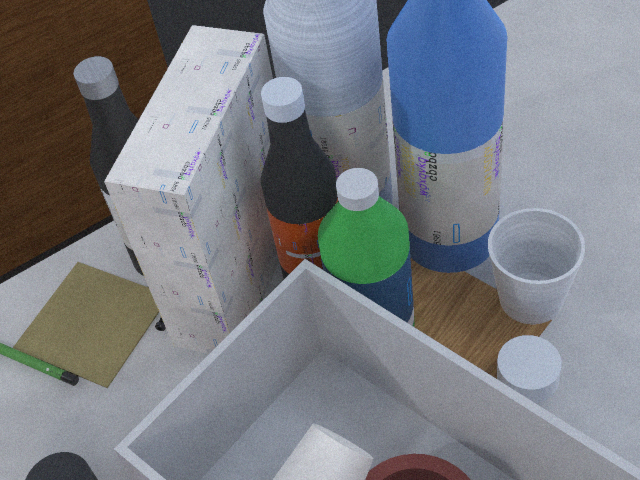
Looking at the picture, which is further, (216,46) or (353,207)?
(216,46)

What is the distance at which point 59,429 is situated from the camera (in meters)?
0.84

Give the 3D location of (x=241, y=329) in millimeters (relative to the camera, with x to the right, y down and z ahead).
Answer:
(-57, 65, 734)

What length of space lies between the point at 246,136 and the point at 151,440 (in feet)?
0.80

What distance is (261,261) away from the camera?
2.860 feet

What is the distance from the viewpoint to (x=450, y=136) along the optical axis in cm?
75.6

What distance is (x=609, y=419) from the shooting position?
789 millimetres

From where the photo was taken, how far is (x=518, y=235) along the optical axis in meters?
0.85

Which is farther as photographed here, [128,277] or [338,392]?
[128,277]

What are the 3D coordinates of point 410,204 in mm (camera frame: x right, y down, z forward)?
(76, -30, 843)

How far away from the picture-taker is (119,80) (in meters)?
2.01

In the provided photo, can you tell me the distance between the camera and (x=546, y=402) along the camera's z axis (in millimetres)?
804

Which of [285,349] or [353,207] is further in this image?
[285,349]

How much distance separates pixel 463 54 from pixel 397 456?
0.30 m

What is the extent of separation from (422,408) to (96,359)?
28.9 cm

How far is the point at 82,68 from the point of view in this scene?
76.4 centimetres

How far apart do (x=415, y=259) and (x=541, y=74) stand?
0.27 m
